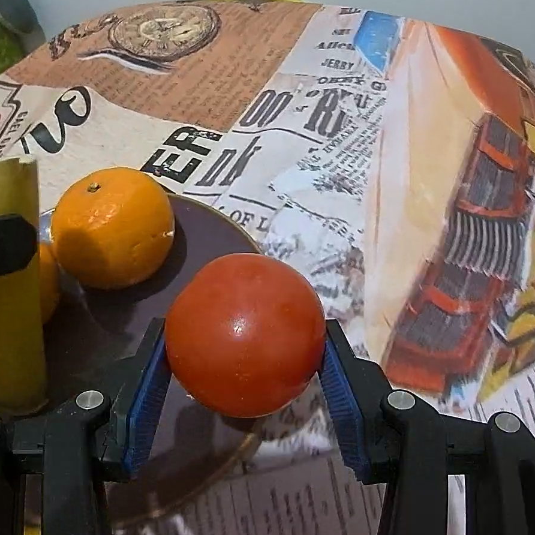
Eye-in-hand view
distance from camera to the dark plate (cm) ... 18
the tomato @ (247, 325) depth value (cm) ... 9
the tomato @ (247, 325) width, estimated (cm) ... 4
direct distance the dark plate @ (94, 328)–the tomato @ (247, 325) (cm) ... 12
